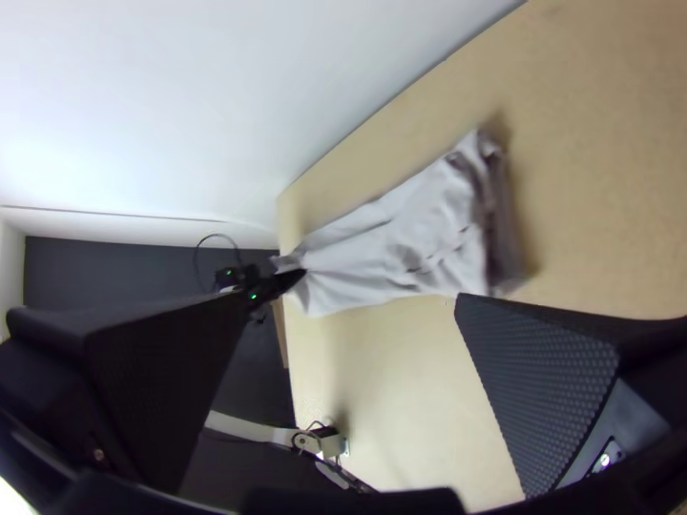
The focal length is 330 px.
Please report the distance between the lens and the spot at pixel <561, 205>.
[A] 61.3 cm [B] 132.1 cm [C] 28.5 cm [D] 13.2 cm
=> [C] 28.5 cm
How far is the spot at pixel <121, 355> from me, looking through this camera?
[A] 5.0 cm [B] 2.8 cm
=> [A] 5.0 cm
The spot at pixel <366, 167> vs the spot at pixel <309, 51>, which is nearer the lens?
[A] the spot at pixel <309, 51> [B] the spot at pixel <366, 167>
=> [A] the spot at pixel <309, 51>
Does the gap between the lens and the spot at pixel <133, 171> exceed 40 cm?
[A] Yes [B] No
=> [A] Yes
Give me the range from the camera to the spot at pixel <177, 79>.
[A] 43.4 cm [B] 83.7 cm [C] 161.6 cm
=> [A] 43.4 cm
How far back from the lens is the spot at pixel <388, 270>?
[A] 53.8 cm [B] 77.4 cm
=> [A] 53.8 cm
